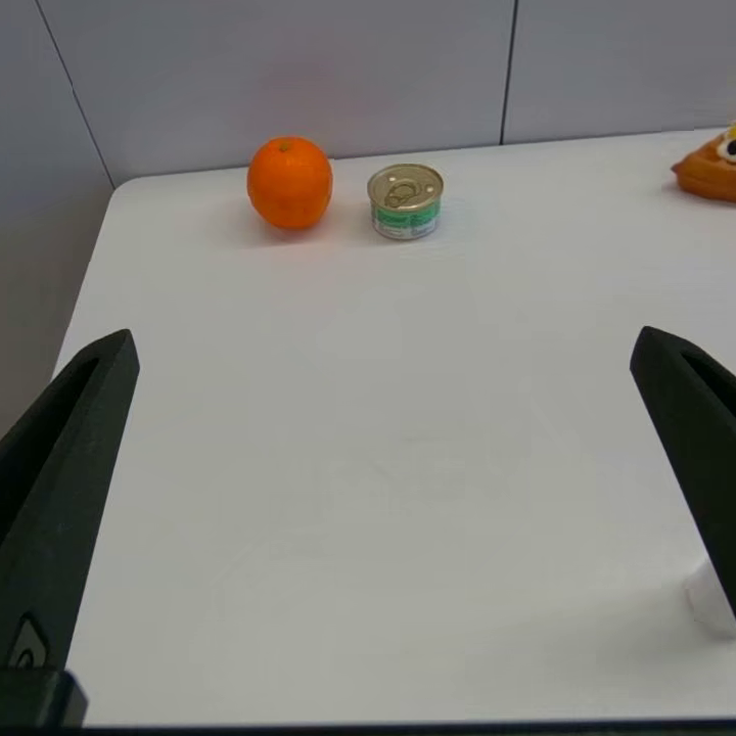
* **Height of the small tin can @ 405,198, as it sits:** 3.5 cm
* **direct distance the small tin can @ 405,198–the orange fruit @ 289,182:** 9.9 cm
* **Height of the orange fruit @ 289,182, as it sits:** 7.4 cm
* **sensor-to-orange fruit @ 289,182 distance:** 55.2 cm
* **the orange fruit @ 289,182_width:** 7.1 cm
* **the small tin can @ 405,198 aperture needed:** 5.8 cm
